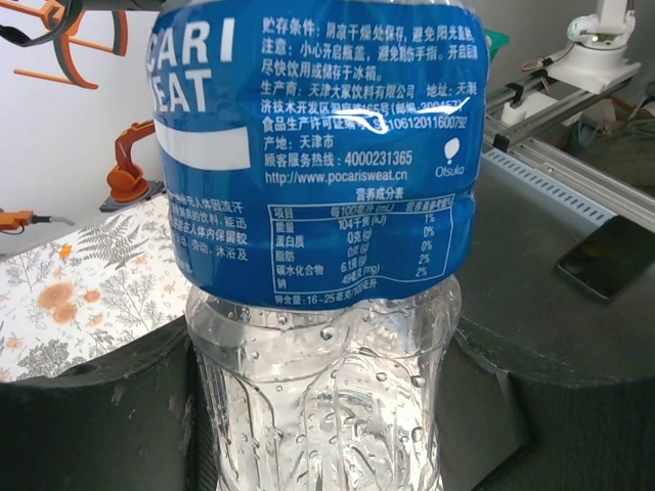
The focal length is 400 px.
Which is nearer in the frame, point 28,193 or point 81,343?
point 81,343

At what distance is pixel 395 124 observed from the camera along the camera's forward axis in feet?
0.214

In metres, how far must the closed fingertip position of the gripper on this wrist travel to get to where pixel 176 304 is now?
0.451

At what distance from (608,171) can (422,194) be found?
833mm

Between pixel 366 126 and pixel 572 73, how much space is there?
0.956 meters

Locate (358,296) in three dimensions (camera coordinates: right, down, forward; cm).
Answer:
(0.7, 0.9, 7.5)

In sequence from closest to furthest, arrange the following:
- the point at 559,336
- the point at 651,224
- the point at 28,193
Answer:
the point at 559,336, the point at 651,224, the point at 28,193

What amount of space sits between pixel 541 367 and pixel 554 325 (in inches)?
19.49

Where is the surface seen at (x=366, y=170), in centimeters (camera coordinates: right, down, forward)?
(0.7, -1.2, 6.5)

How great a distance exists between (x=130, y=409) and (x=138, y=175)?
754mm

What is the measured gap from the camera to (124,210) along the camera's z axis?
27.34 inches

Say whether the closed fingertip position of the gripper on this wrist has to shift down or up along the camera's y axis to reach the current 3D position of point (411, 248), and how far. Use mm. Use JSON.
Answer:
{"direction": "up", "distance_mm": 18}

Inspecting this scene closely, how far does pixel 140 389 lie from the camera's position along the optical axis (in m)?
0.071

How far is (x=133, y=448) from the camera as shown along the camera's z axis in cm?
6.9

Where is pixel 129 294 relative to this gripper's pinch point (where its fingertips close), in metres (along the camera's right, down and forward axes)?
(-0.275, 0.049, 0.414)

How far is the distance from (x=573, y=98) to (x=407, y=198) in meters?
0.951

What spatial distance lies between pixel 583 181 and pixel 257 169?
0.773 meters

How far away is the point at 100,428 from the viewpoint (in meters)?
0.059

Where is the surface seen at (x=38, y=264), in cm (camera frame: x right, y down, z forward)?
(-43.9, 2.8, 61.1)

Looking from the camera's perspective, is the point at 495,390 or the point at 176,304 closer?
the point at 495,390

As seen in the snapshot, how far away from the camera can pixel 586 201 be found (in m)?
0.648

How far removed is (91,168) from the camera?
2.235ft

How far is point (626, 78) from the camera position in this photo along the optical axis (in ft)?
2.637

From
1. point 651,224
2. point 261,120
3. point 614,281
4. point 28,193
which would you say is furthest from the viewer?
point 28,193

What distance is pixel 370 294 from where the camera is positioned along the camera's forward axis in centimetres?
7.7

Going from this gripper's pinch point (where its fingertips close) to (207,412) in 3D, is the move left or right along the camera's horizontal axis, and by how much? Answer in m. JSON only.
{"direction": "left", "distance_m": 0.032}

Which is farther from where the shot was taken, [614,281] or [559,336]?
[614,281]
